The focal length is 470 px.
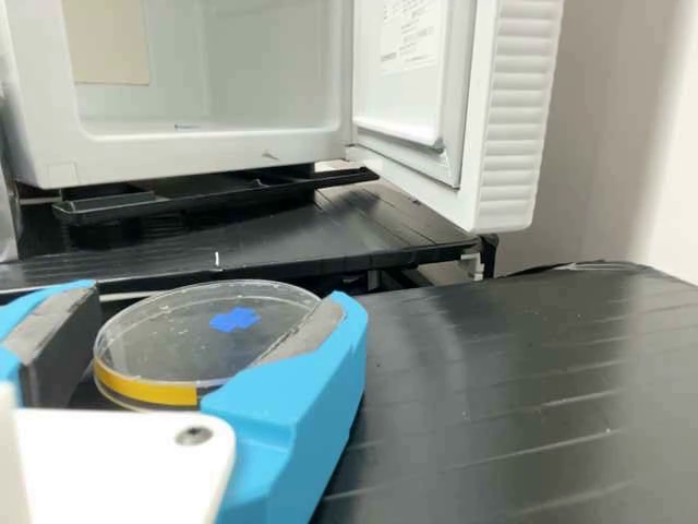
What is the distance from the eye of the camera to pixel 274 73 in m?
0.592

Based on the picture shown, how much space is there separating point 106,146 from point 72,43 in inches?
12.69

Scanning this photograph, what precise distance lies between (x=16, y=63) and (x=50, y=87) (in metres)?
0.023

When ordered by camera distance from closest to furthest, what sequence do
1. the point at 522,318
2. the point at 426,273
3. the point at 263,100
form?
the point at 522,318, the point at 426,273, the point at 263,100

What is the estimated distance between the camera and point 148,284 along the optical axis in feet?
0.967

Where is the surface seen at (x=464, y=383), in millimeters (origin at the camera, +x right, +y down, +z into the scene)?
(40, 44, 171)

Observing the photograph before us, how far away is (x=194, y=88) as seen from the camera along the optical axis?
2.227 ft

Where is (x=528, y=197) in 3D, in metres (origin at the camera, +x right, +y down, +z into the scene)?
(0.088, -0.033, 0.241)

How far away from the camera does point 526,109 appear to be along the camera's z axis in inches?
8.98

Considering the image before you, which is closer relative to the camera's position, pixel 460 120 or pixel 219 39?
pixel 460 120

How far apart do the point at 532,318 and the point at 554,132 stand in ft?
0.752

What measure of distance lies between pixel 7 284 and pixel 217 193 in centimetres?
16.4

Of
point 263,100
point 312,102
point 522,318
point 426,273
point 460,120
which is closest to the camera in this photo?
point 522,318

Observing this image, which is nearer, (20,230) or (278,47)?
(20,230)

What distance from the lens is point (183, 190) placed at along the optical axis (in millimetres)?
420

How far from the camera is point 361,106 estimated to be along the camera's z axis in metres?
0.489

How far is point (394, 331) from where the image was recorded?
209mm

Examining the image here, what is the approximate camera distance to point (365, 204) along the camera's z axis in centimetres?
47.6

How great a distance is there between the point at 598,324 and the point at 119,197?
1.141ft

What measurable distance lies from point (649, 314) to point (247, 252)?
242mm

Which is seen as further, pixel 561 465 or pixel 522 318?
pixel 522 318

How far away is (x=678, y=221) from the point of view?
0.966ft

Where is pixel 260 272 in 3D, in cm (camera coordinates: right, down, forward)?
(-6.1, 0.7, 30.9)
